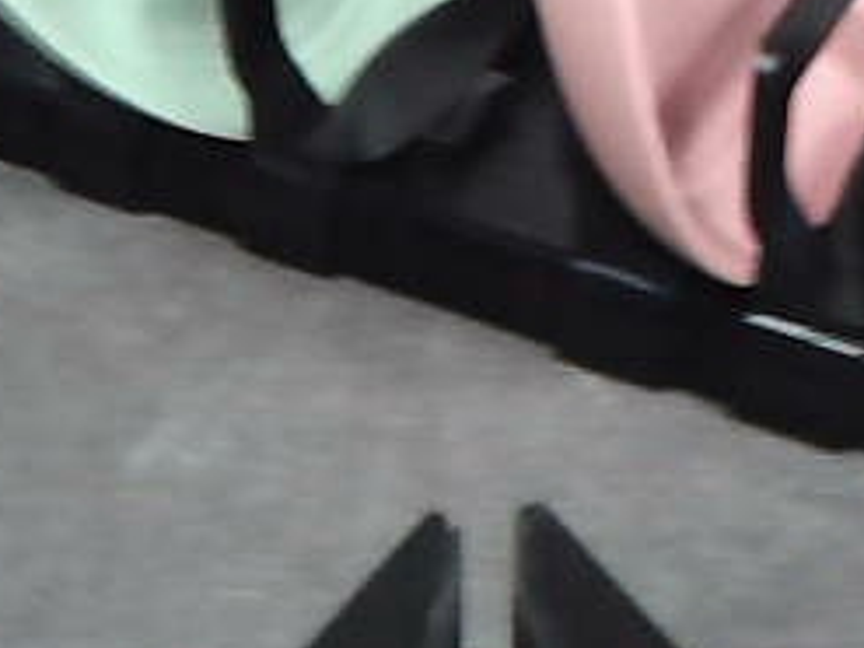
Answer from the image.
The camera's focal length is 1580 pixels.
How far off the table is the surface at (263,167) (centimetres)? 2.1cm
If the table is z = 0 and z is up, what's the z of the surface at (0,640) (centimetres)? 0.0cm
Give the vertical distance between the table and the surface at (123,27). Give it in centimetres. 4.3cm
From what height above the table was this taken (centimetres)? 20.9cm
